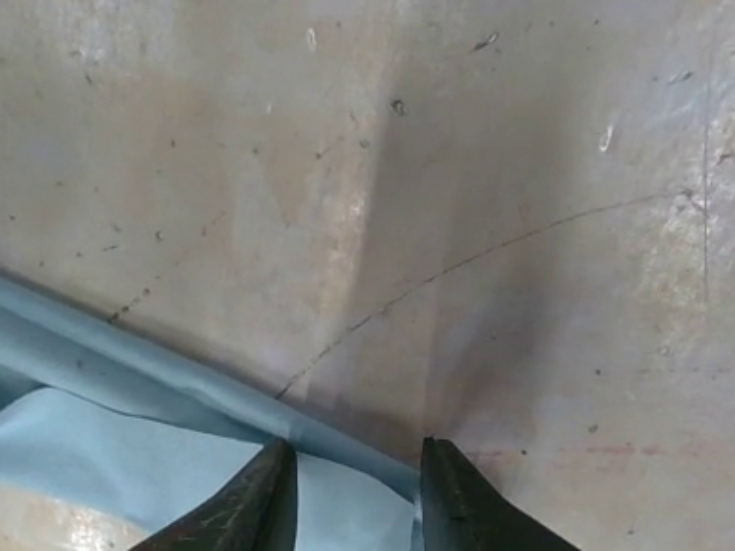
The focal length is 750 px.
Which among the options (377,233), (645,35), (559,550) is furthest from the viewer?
(377,233)

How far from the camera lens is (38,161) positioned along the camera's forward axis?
0.149 metres

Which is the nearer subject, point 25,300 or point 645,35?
point 645,35

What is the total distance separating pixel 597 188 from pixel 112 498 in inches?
4.98

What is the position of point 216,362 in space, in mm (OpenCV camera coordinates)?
(-32, 19, 157)

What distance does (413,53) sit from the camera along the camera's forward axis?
127 millimetres

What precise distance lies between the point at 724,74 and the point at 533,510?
0.298 ft

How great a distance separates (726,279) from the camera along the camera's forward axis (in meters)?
0.129

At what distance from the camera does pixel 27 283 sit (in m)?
0.160

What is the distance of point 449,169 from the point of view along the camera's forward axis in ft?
0.436

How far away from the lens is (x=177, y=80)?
0.138m

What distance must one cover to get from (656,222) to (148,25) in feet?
0.311

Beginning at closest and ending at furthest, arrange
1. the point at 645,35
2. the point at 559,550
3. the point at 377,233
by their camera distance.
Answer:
1. the point at 559,550
2. the point at 645,35
3. the point at 377,233

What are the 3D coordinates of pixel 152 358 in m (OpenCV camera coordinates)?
(-0.045, 0.018, 0.156)

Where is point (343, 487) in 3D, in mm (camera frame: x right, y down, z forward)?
(-5, 45, 153)

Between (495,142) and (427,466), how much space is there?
0.188ft

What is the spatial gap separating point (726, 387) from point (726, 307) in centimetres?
1.6

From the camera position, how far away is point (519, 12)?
12.2 centimetres

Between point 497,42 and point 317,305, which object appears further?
point 317,305

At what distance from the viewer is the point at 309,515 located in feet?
0.514

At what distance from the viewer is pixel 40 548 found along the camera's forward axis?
18.8 cm

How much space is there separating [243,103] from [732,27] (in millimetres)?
81

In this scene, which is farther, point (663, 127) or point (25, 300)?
point (25, 300)
